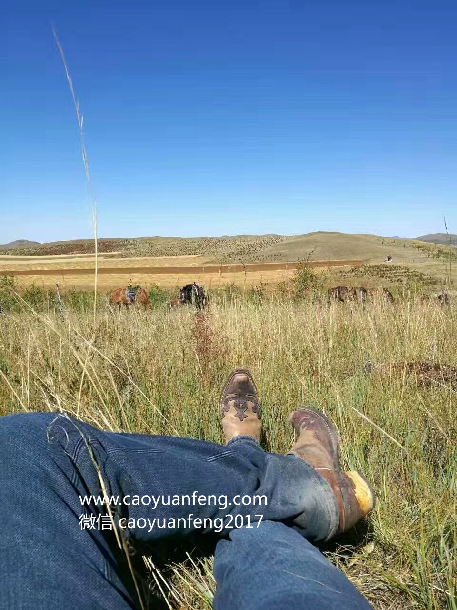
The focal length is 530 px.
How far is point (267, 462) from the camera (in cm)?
104.7
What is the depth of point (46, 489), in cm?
85.5
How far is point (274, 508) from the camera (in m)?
0.973
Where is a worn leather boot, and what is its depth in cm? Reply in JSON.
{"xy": [328, 465], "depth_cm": 112.3}
